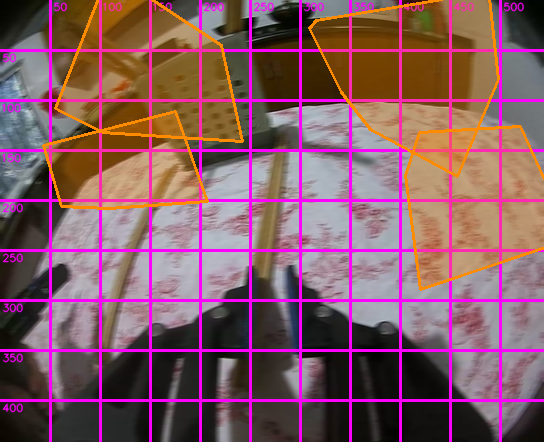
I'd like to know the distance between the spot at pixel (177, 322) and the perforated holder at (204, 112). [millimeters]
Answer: 210 millimeters or so.
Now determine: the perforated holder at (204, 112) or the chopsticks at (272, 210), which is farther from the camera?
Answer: The perforated holder is the farther one.
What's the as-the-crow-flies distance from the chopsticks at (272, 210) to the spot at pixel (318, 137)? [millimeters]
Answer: approx 129 millimeters
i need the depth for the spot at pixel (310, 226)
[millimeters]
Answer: 160 millimeters.
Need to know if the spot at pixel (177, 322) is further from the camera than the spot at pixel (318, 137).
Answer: nope
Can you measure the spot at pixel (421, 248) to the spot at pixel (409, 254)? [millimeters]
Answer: Approximately 13 millimeters.
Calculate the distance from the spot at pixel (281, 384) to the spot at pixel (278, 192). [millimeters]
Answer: The distance is about 153 millimeters.
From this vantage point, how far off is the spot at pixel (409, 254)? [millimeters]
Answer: I'd say 123 millimeters.
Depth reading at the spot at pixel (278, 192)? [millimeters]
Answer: About 188 millimeters from the camera.
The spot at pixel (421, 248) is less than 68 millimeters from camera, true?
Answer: nope
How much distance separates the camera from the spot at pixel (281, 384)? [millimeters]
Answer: About 95 millimeters.
